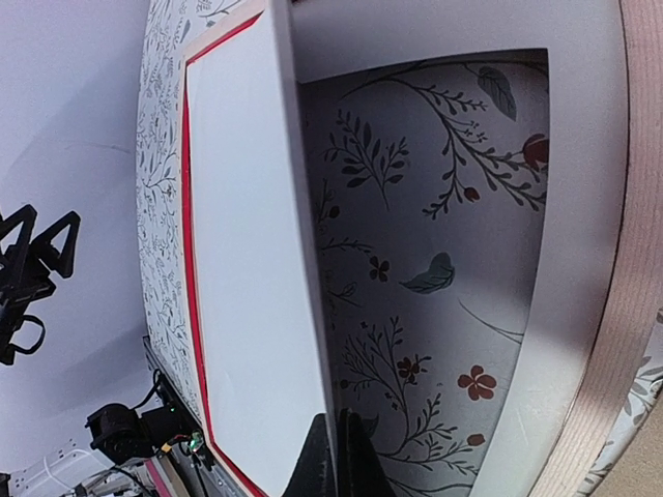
<question>How much extra distance from the camera does the spot at <254, 143> have compared with the spot at <474, 291>?</question>
<answer>6.7cm</answer>
<question>How much extra distance from the camera does the spot at <167, 439> have compared with the spot at <500, 142>?</question>
<answer>32.7cm</answer>
<question>How much extra distance from the camera does the spot at <438, 79> have compared with the spot at <633, 241>?</question>
<answer>5.2cm</answer>
<question>What's the camera depth reading for the spot at <576, 260>?</question>
<answer>9.0cm</answer>
<question>Roughly how far is the spot at <474, 291> from the spot at <438, 79> in the actual scene?</question>
<answer>8.5cm</answer>
<question>Could you tell me how far apart the spot at <167, 439> and the spot at <576, 260> really are?</question>
<answer>55.7cm</answer>
